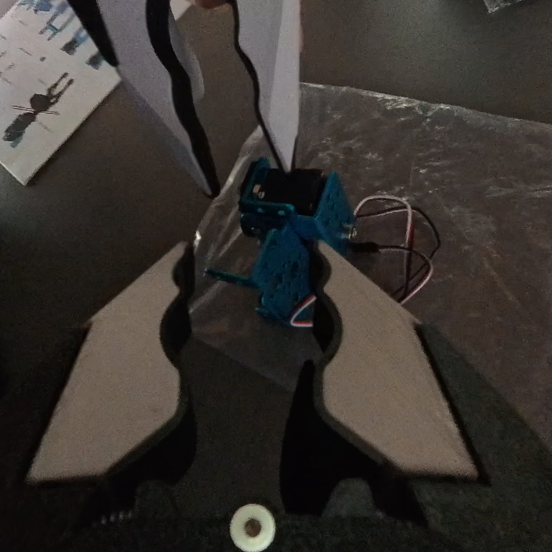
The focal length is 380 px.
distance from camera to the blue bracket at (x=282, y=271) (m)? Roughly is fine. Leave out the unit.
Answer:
0.17
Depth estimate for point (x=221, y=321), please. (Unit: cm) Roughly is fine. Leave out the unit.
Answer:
21
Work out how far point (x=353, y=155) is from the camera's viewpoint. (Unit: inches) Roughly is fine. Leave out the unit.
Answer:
9
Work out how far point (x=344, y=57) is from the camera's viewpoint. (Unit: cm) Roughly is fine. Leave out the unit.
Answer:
25
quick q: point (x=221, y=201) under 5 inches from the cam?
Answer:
No.
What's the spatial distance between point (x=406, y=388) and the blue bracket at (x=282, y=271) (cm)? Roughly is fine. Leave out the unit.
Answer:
9
